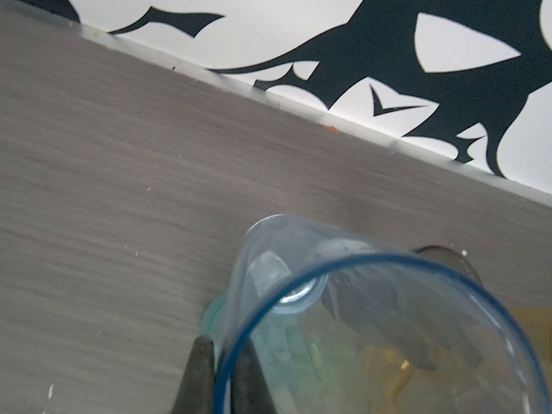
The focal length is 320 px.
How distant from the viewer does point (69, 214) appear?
32.8cm

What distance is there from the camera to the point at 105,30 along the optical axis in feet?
1.32

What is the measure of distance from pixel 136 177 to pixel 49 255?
124 millimetres

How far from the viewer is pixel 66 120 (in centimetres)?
34.5

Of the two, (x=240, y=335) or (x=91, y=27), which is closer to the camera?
(x=240, y=335)

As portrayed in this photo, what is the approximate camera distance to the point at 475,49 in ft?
1.23

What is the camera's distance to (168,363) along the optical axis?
340mm

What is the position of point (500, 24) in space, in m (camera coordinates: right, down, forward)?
(0.217, -0.171, 0.345)

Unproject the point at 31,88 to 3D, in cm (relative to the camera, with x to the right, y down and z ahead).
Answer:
(-30.3, -13.7, 33.6)

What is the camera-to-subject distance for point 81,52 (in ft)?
1.20

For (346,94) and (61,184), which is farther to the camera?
(346,94)

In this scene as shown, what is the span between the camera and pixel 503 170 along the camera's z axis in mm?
571

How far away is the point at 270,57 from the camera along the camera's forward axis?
16.33 inches

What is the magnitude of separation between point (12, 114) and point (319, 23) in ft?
1.24

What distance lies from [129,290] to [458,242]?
0.45m

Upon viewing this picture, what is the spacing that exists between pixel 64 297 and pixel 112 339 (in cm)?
6.7

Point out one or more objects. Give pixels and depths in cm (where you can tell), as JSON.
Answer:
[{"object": "blue glass", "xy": [368, 371]}, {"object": "smoky grey tumbler", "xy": [443, 255]}, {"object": "grey table", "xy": [24, 224], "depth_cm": 31.0}]

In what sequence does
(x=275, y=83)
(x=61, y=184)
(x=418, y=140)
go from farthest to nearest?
(x=418, y=140), (x=275, y=83), (x=61, y=184)
